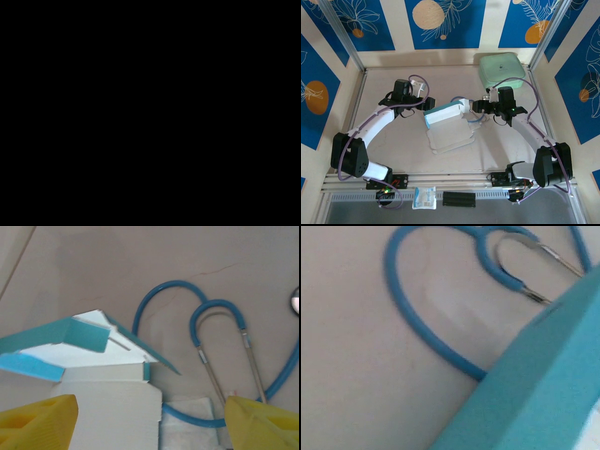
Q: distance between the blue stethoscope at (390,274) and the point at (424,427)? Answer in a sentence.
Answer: distance from the blue stethoscope at (390,274) to the point at (424,427) is roughly 117 mm
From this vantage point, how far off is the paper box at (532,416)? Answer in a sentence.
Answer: The camera sees the paper box at (532,416) at a depth of 159 mm.
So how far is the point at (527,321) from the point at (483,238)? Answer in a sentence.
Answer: The distance of the point at (527,321) from the point at (483,238) is about 83 mm.
